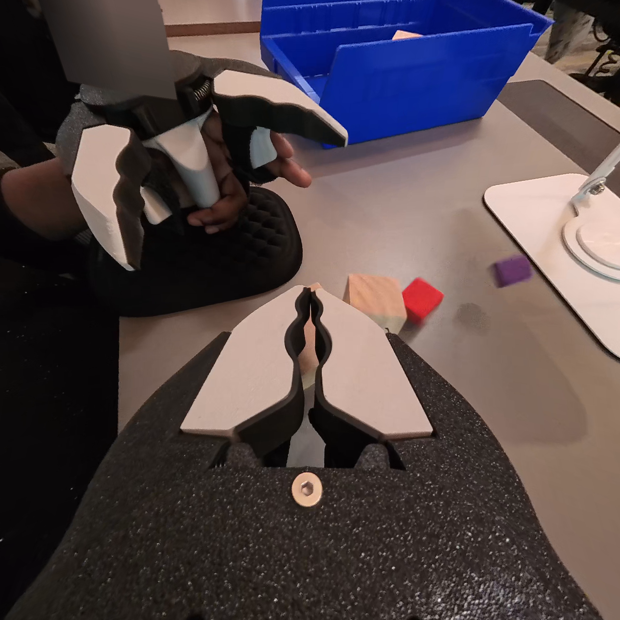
Which is at a greater distance from the camera, the surface at (203,242) or the surface at (160,141)?
the surface at (203,242)

how far away is the surface at (539,192) from the camera in this shot
[centimeters] Round it.
31 centimetres

Work out which of the surface at (611,337) and the surface at (338,466) is closer to the camera.
the surface at (338,466)

Estimate how far the surface at (338,466) lies from the surface at (611,337) in the physical scene. [centimeters] Round it.
26 centimetres

